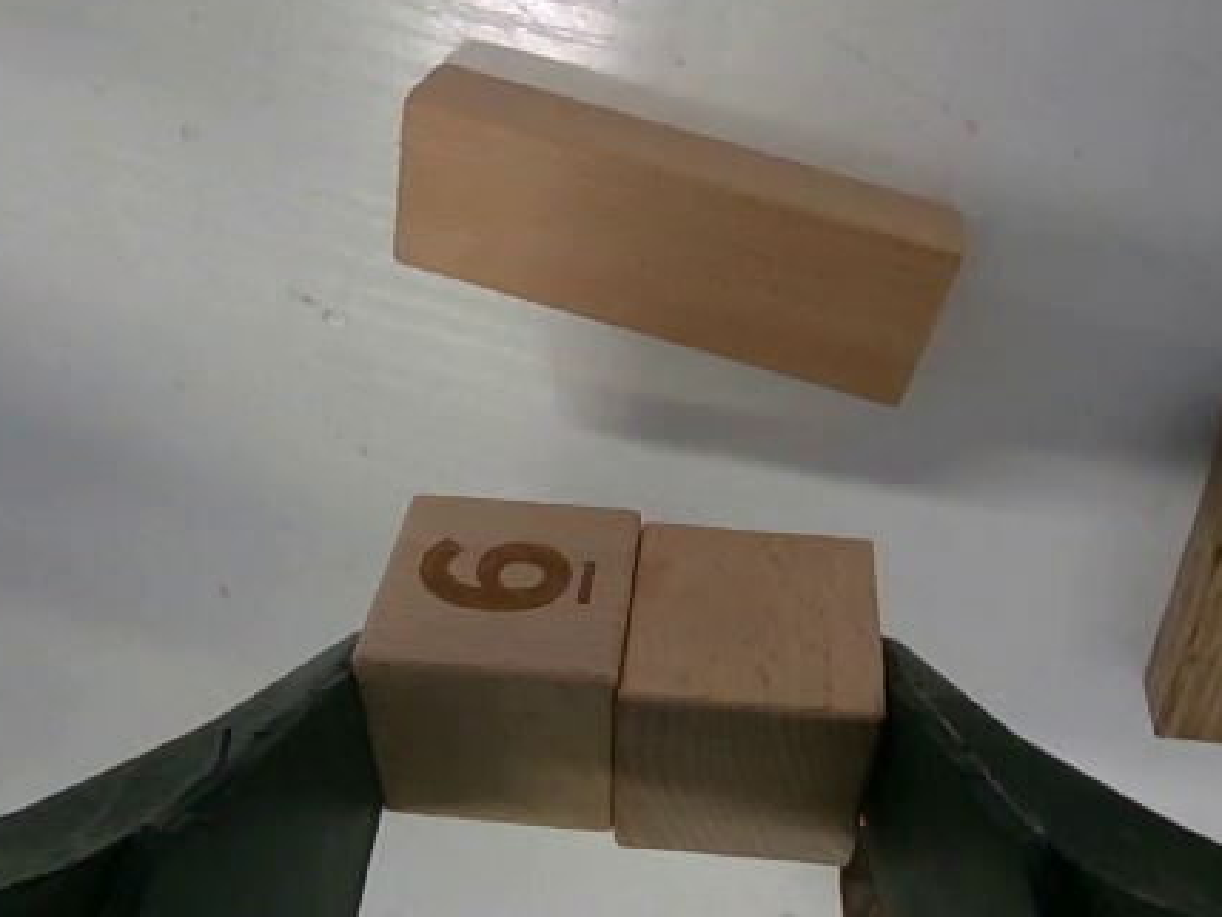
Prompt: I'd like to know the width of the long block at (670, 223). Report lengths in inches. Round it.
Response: 1 inch

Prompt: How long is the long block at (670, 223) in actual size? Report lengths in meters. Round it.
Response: 0.07 meters

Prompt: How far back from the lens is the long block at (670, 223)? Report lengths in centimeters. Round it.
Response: 15 centimeters

